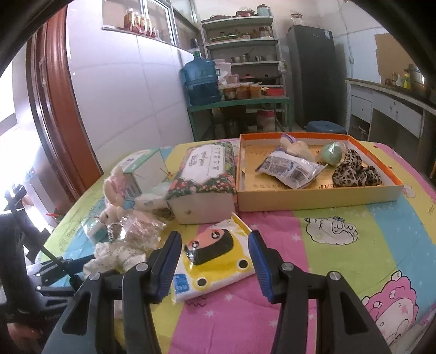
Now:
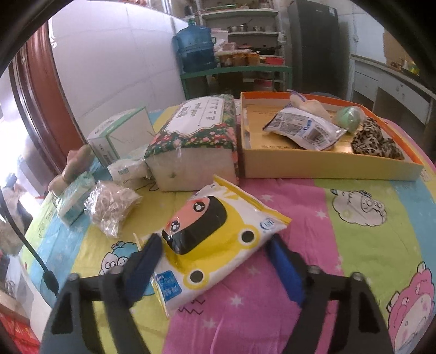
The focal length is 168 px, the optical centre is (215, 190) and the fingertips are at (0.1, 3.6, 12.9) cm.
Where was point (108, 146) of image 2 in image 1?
[132, 181]
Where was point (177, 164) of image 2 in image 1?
[192, 204]
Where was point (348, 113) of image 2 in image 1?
[329, 150]
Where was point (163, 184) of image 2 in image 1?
[181, 218]
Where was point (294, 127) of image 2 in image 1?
[280, 168]
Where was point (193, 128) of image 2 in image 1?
[203, 177]
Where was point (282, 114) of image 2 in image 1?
[271, 157]
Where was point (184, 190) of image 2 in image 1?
[196, 223]
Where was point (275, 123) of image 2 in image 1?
[266, 165]
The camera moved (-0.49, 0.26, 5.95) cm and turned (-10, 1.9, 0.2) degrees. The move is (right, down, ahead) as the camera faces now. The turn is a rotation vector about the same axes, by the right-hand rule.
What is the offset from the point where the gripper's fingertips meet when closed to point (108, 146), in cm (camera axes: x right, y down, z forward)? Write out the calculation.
In image 1: (132, 181)
Lens distortion: too large to triangulate
Estimated depth ≈ 19.1 cm
Right of the camera ≈ -14.8 cm
Down from the camera ≈ -6.0 cm
From the fingertips = (right, down, depth) − fingertips = (-14.8, -6.0, 19.1) − (0.1, 3.6, 12.9) = (-14.9, -9.6, 6.2) cm
Between the fingers? no
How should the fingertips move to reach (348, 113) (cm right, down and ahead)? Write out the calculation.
In image 1: (329, 150)
Lens distortion: too large to triangulate
Estimated depth ≈ 16.8 cm
Right of the camera ≈ 19.5 cm
Down from the camera ≈ -11.3 cm
From the fingertips = (right, down, depth) − fingertips = (19.5, -11.3, 16.8) − (0.1, 3.6, 12.9) = (19.4, -14.9, 3.9) cm
Between the fingers? no
